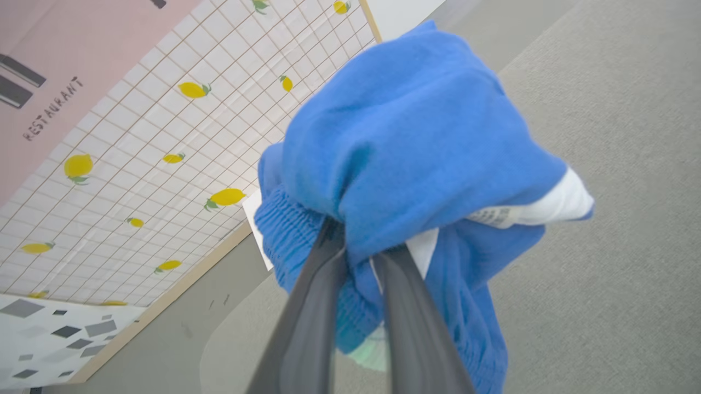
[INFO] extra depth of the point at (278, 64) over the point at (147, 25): 185 millimeters
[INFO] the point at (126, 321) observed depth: 1022 millimeters
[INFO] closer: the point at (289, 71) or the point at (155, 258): The point at (289, 71)
